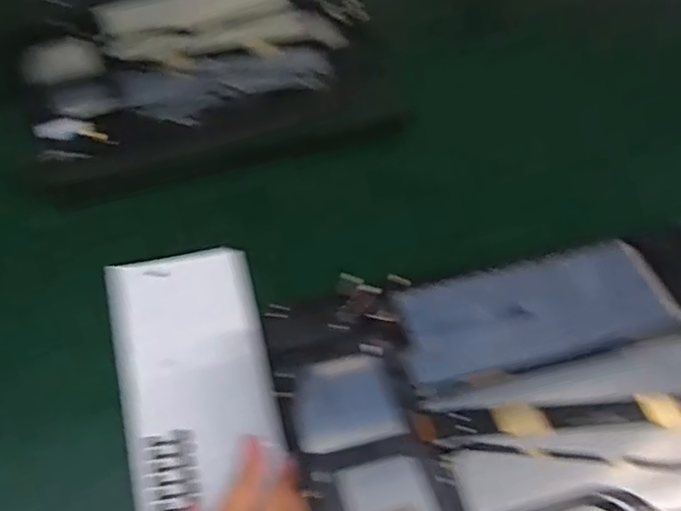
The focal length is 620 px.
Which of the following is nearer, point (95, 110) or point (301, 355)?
point (301, 355)

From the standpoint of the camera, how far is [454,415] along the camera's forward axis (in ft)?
0.85

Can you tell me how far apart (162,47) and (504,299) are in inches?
12.16

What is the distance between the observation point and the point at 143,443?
0.30 metres

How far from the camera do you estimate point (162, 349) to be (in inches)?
12.99

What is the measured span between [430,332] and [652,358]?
0.10 m

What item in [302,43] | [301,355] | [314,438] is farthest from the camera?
[302,43]

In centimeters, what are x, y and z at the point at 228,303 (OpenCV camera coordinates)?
(-6.4, 2.9, 34.8)

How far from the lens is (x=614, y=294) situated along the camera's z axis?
30.7 centimetres

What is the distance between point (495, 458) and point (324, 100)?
0.27 metres

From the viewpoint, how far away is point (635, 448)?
258mm

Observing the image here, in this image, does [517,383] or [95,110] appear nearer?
[517,383]

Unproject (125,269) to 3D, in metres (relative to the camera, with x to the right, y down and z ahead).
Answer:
(-0.125, 0.009, 0.355)

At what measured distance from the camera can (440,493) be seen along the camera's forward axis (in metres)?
0.24

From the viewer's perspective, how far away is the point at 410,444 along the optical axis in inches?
9.88

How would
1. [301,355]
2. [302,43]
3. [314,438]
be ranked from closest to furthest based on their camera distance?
[314,438] → [301,355] → [302,43]

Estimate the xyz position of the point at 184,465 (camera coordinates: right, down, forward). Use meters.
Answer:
(-0.078, 0.105, 0.294)

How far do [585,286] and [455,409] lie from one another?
0.10 m

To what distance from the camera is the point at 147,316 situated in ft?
1.12

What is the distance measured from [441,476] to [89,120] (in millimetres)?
314

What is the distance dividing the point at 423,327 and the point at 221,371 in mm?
114

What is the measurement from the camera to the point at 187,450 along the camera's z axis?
298 millimetres

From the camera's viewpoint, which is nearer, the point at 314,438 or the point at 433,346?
the point at 314,438
